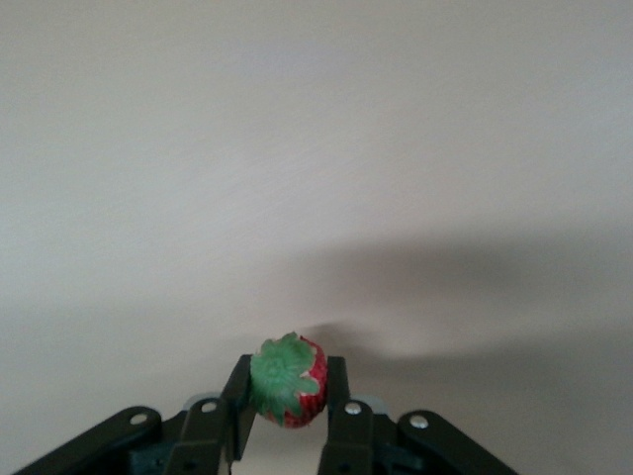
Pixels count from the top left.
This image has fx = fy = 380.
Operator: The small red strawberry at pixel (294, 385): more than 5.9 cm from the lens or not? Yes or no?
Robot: Yes
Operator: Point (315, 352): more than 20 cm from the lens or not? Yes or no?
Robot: No
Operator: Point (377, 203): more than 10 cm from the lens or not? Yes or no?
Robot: Yes
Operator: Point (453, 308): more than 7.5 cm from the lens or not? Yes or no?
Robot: Yes
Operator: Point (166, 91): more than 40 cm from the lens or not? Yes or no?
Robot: No
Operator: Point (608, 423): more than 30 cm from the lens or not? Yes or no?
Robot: No
